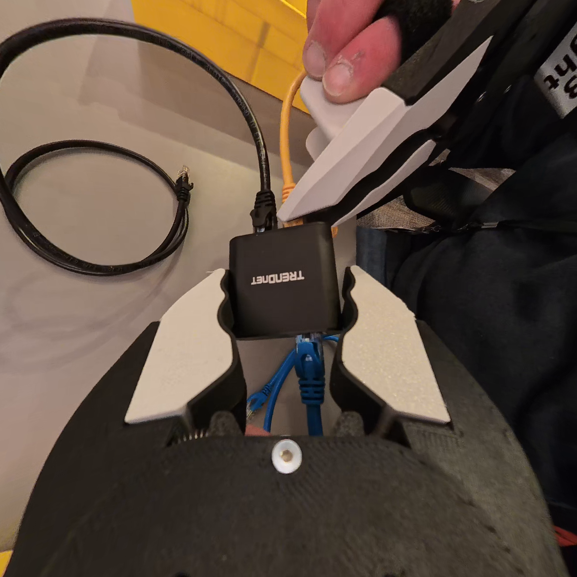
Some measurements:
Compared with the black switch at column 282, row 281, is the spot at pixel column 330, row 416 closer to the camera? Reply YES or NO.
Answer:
NO
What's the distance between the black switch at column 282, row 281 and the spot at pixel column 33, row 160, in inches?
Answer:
My estimate is 10.7 inches.
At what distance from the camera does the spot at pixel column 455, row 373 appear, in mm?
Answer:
Maybe 70 millimetres.
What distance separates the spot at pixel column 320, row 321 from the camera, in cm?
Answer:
Roughly 10.2 centimetres.
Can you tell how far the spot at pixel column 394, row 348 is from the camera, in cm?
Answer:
7.8 centimetres.
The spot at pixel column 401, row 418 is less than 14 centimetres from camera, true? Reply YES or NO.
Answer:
YES
